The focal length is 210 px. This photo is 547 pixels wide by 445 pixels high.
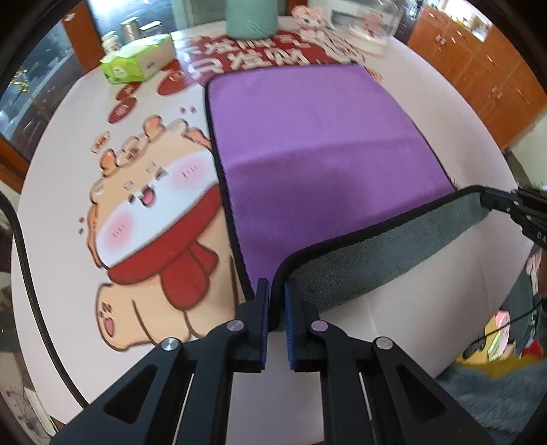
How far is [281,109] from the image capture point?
22.0cm

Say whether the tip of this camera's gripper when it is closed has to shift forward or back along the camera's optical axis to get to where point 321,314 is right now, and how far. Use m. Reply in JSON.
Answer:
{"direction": "forward", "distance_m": 0.031}

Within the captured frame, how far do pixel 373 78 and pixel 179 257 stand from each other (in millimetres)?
400

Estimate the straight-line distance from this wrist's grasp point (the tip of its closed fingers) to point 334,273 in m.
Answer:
0.042

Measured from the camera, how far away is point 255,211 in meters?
0.180

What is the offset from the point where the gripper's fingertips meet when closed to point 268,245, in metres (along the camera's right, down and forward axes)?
(-0.003, -0.024, 0.042)

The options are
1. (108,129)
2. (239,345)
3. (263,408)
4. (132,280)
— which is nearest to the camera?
(239,345)

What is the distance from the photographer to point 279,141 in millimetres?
204

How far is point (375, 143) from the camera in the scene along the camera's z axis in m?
0.214

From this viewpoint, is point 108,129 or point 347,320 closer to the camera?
point 347,320

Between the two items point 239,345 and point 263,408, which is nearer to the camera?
point 239,345

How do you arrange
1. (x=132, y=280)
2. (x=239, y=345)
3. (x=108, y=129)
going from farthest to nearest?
(x=108, y=129) > (x=132, y=280) > (x=239, y=345)

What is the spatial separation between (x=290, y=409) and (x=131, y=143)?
33.9 centimetres

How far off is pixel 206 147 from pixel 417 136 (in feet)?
0.940

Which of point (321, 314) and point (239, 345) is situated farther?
point (321, 314)

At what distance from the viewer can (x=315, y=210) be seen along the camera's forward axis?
18.3 centimetres

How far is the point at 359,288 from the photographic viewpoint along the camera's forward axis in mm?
146

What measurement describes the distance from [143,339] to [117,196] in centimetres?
15.1

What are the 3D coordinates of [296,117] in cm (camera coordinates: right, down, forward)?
(2.8, -13.3, 21.7)

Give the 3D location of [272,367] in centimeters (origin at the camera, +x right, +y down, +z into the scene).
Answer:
(0.0, 11.1, 14.7)

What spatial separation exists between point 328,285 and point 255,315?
64 mm

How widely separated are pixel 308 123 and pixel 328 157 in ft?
0.171

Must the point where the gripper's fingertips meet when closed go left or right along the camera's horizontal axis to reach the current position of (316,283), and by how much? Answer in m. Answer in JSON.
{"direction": "right", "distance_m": 0.028}

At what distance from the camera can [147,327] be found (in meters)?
0.149

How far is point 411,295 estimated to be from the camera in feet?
0.552

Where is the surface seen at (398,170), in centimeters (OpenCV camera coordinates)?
(14.7, -7.2, 20.5)

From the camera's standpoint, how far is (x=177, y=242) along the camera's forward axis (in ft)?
0.570
